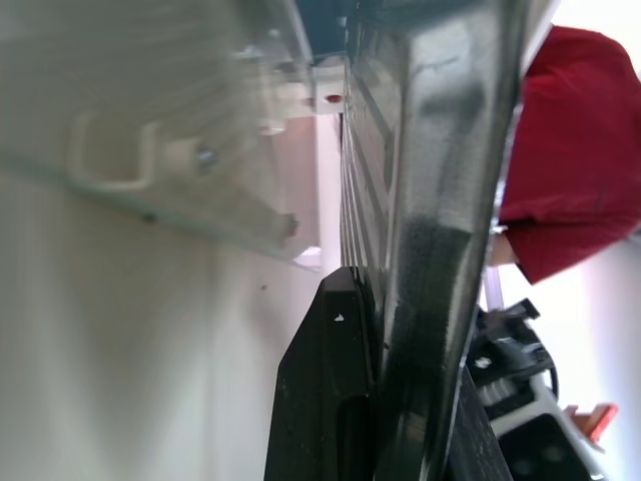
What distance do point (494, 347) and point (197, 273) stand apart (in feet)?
0.516

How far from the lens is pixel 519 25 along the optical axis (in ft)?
0.129

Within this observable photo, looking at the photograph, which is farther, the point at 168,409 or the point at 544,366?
the point at 544,366

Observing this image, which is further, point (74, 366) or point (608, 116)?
point (608, 116)

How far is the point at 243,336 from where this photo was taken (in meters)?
0.224

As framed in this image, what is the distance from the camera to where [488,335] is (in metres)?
0.211

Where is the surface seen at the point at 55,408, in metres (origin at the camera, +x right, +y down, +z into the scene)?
(-0.067, 0.042, 0.099)

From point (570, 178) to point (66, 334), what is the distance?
39.17 inches

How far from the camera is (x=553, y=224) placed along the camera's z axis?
884 millimetres

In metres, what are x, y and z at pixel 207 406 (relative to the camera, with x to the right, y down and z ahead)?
(-0.051, 0.074, 0.178)

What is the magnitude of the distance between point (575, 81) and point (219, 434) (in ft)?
3.370

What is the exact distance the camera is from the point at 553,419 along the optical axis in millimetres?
195

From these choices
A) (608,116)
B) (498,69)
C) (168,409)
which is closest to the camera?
(498,69)

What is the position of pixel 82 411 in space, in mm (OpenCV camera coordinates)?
(-65, 47, 108)

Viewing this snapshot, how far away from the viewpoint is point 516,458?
0.637 feet

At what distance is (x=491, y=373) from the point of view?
209 mm

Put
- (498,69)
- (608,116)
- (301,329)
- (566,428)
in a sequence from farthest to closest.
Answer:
1. (608,116)
2. (566,428)
3. (301,329)
4. (498,69)

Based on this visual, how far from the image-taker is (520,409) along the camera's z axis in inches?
7.91

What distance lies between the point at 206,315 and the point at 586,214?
94.6cm

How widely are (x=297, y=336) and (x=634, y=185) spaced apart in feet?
3.437

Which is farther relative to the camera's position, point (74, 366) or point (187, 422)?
point (187, 422)

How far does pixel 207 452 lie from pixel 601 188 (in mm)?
979

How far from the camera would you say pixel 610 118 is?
85.5 cm
